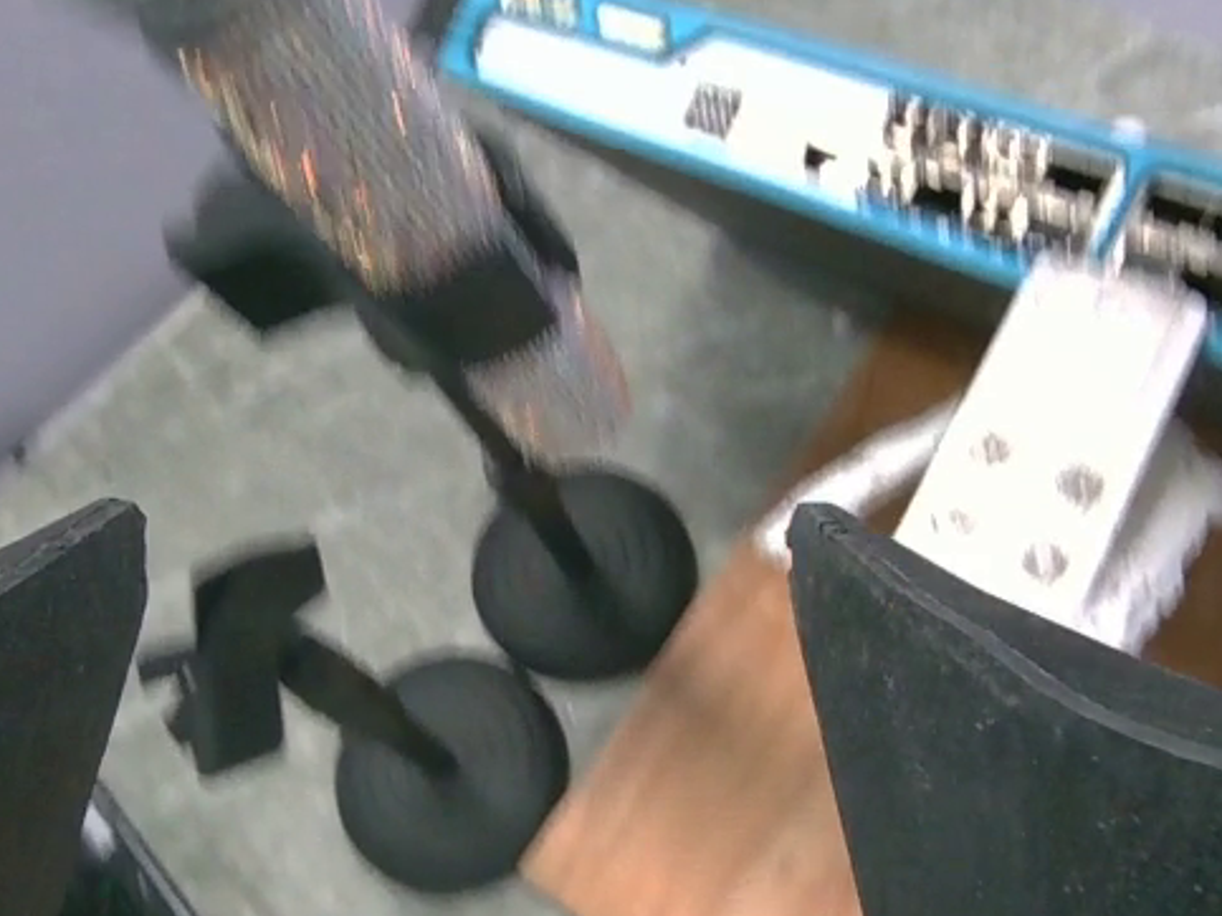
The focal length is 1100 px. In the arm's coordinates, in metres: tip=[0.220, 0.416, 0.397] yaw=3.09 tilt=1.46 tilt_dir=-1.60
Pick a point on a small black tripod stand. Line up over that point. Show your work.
Small black tripod stand: at (449, 765)
Spot straight below the gripper: (718, 913)
Gap right in the image ≈ -0.111 m
Gap up in the image ≈ 0.063 m
Image right, in the arm's axes = (cos(yaw), sin(yaw)) = (cos(3.09), sin(3.09)) = (-0.999, 0.052)
Image up, in the arm's axes = (-sin(yaw), cos(yaw)) = (-0.052, -0.999)
Move = gap right × image right + gap up × image up = -0.111 × (-0.999, 0.052) + 0.063 × (-0.052, -0.999) = (0.108, -0.069) m
Goal = tip + move = (0.220, 0.416) + (0.108, -0.069) = (0.328, 0.347) m
Distance to move = √(0.108² + (-0.069)²) = 0.128 m
Already lined up (within 0.02 m)? 0.128 ≥ 0.02, so no
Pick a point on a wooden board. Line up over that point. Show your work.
Wooden board: at (686, 854)
Spot straight below the gripper: (718, 913)
Gap right in the image ≈ -0.010 m
Gap up in the image ≈ 0.024 m
Image right, in the arm's axes = (cos(yaw), sin(yaw)) = (cos(3.09), sin(3.09)) = (-0.999, 0.052)
Image up, in the arm's axes = (-sin(yaw), cos(yaw)) = (-0.052, -0.999)
Move = gap right × image right + gap up × image up = -0.010 × (-0.999, 0.052) + 0.024 × (-0.052, -0.999) = (0.009, -0.024) m
Goal = tip + move = (0.220, 0.416) + (0.009, -0.024) = (0.229, 0.392) m
Distance to move = √(0.009² + (-0.024)²) = 0.026 m
Already lined up (within 0.02 m)? 0.026 ≥ 0.02, so no
